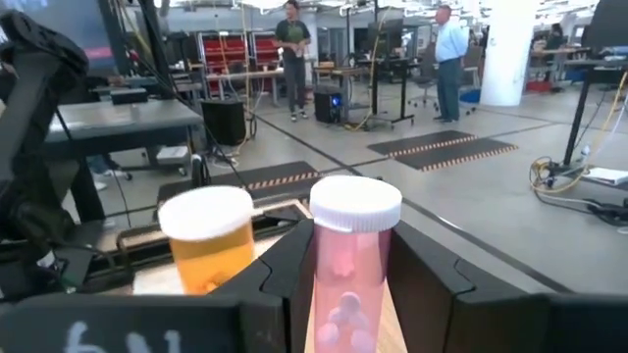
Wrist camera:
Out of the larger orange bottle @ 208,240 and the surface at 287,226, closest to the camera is the larger orange bottle @ 208,240.
